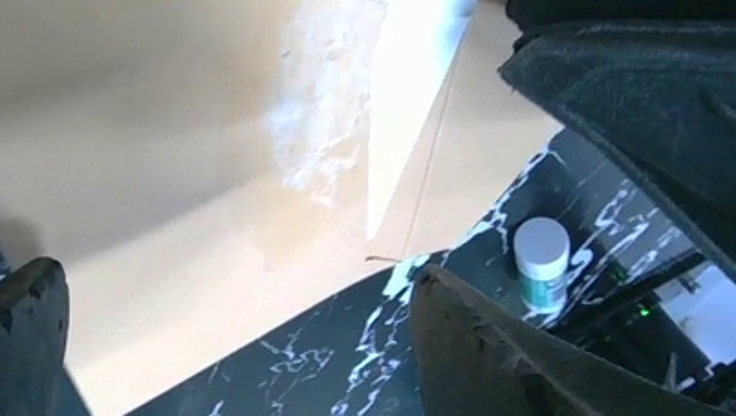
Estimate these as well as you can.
At what distance from the camera does the spot at (x=127, y=6) appear? In centimetres, please. Round it. Digits only.
Answer:
12
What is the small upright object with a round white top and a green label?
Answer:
It is a small bottle or tub with a lid.
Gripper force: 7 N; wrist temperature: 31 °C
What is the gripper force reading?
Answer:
The gripper force reading is 7 N.
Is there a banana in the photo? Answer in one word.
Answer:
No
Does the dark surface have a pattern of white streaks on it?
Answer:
Yes, the dark surface has white, marble-like streaks on it.
